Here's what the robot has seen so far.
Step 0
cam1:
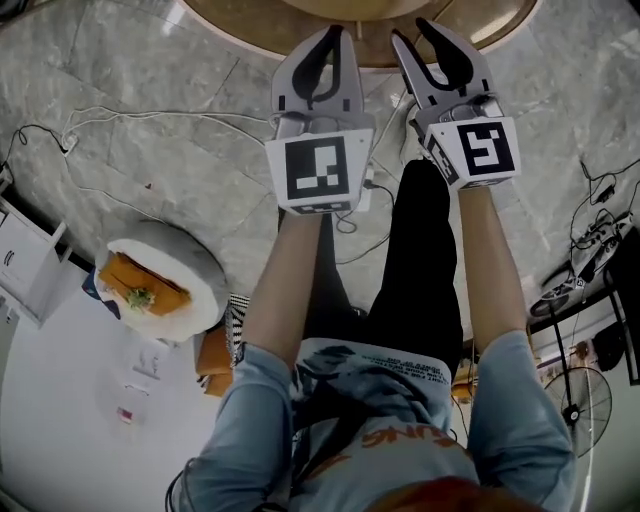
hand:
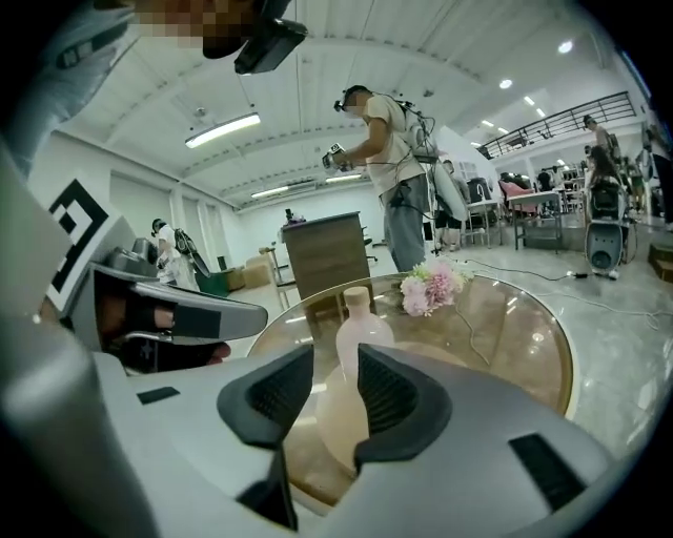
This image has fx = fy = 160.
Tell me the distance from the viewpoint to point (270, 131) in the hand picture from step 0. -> 2.30 m
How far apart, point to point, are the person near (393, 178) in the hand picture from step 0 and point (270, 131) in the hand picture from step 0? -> 2.89 m
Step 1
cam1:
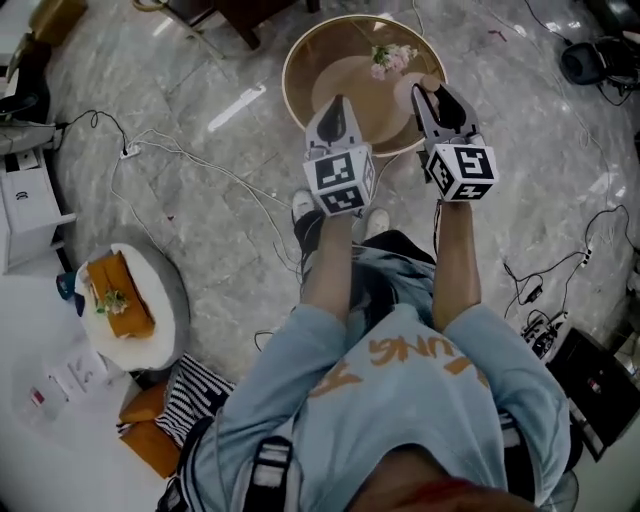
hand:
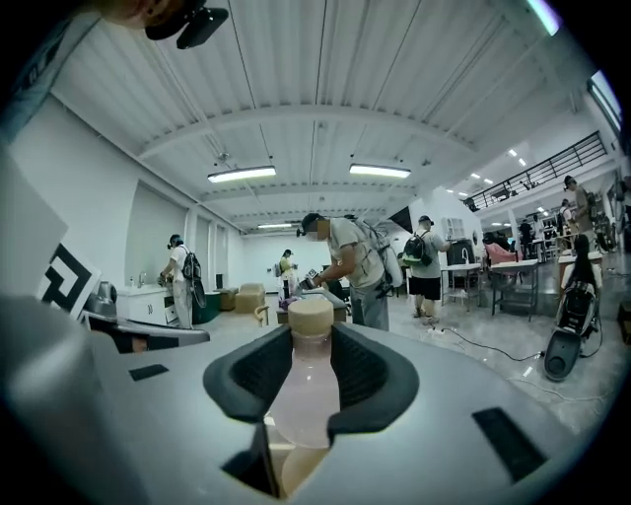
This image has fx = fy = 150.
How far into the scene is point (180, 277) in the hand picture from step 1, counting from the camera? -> 1.59 m
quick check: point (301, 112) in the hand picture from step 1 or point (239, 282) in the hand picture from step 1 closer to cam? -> point (301, 112) in the hand picture from step 1
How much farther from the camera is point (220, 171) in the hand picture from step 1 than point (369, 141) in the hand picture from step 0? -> 1.60 m
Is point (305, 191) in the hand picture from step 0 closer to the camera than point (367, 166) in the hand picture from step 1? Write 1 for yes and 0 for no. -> 0
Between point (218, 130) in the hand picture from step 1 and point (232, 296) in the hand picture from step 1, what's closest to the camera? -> point (218, 130) in the hand picture from step 1
